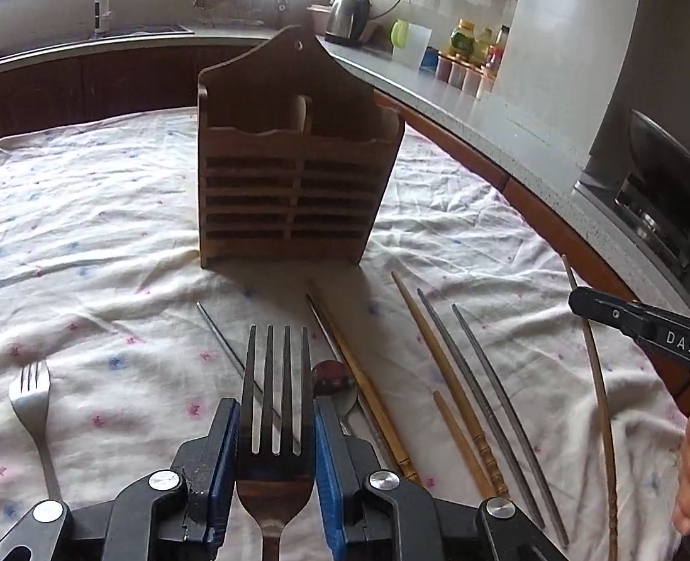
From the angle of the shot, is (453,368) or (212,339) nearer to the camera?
(212,339)

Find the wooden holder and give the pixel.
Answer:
(291,187)

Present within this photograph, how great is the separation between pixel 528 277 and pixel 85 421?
0.436m

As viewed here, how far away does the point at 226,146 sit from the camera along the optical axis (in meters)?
0.237

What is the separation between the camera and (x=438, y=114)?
2.382 ft

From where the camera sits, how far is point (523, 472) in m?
0.229

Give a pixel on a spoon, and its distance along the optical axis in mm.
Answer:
[338,379], 232 mm

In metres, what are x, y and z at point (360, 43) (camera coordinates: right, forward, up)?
(0.100, 1.292, 0.904)

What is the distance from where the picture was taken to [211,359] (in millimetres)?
233

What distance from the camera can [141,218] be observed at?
322 millimetres

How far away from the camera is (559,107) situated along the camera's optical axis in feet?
2.553

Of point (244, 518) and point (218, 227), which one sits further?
point (218, 227)

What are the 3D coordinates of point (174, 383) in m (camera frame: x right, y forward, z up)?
(-0.101, 0.211, -0.062)

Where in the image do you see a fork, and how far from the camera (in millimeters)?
(275, 466), 103 millimeters

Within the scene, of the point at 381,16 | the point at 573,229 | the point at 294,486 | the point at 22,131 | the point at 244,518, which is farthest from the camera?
the point at 381,16

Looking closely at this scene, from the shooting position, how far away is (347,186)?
29.1 centimetres

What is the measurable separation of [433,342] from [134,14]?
1.718m

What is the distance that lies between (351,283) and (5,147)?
49.7 cm

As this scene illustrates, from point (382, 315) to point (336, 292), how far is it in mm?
41

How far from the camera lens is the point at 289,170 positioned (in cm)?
26.6
